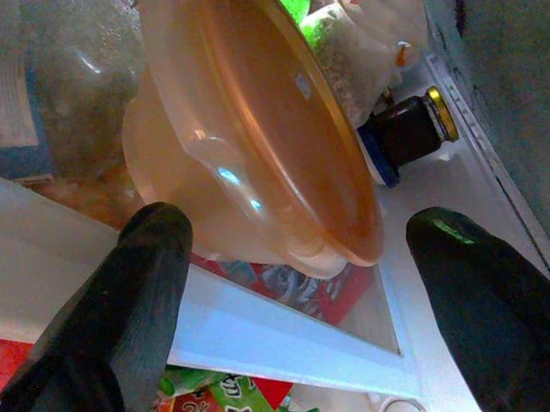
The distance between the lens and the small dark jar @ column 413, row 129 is 372 millimetres.
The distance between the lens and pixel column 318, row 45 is 292 millimetres.
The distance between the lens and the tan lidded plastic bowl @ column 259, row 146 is 83 millimetres.
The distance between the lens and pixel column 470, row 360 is 76 millimetres.
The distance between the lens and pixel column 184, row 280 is 94 millimetres.
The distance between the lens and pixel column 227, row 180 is 88 millimetres.
